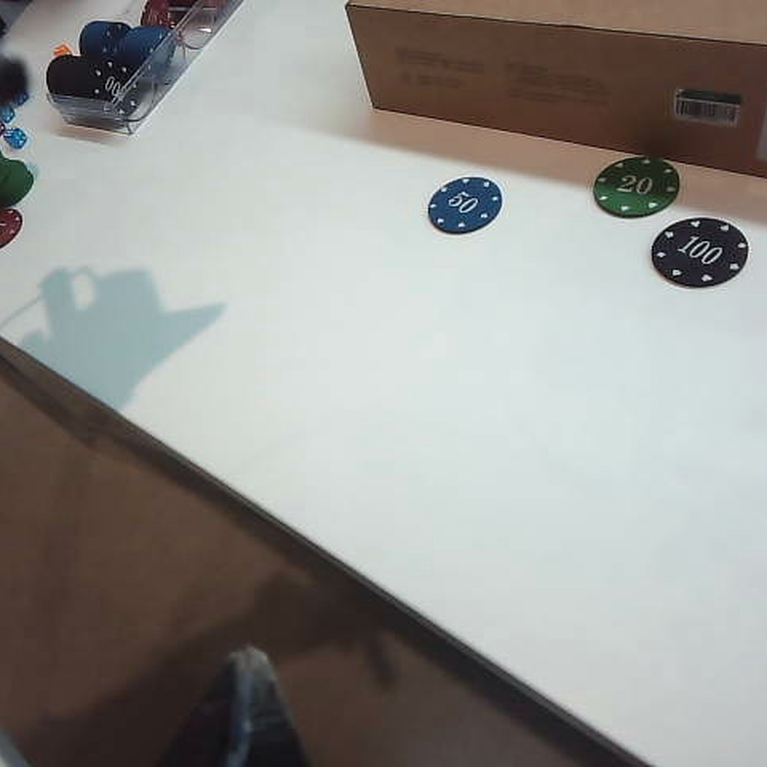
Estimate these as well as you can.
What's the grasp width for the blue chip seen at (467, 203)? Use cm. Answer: 3.8
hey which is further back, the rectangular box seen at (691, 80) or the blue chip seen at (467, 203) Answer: blue chip
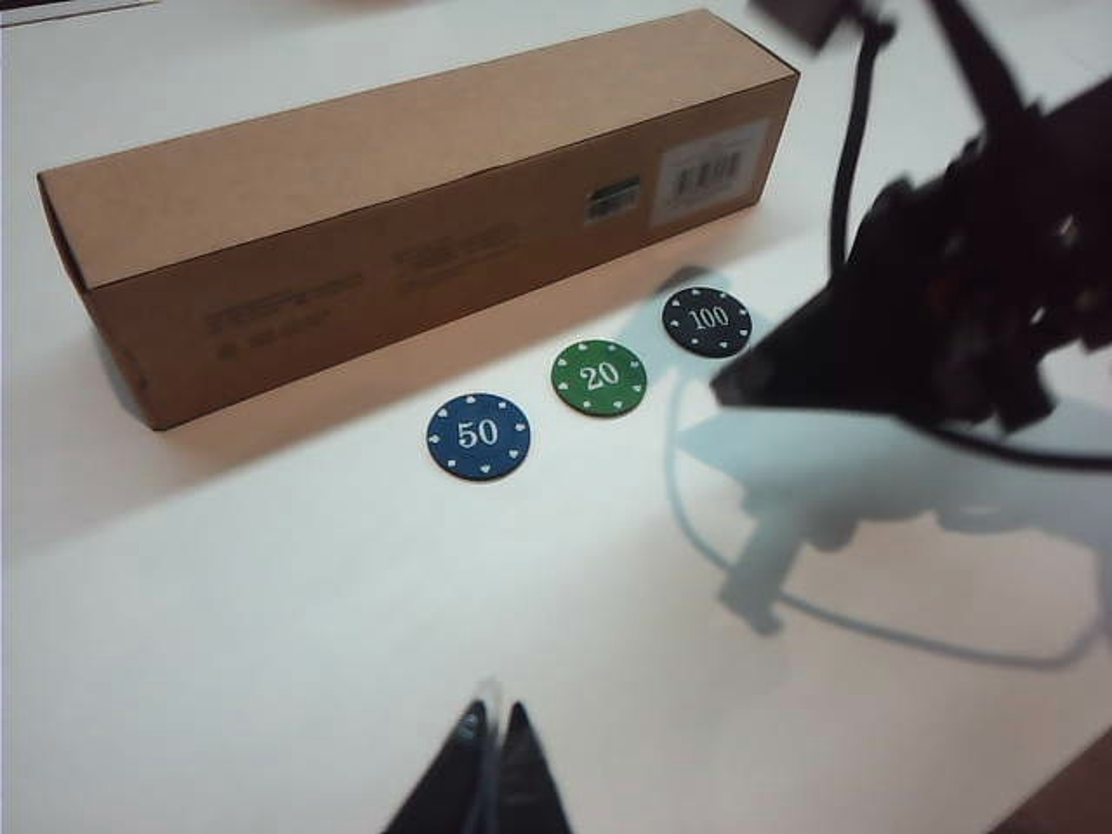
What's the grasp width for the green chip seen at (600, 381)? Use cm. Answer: 3.8
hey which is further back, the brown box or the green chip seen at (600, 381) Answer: green chip
